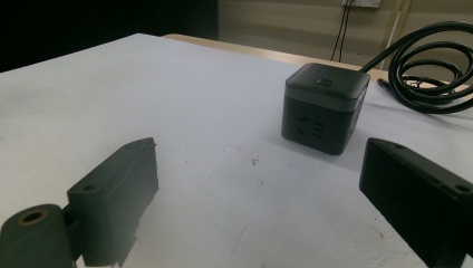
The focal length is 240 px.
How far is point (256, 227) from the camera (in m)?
0.161
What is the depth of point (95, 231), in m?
0.062
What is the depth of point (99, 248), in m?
0.062
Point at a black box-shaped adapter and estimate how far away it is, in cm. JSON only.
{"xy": [326, 88], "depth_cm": 19.0}
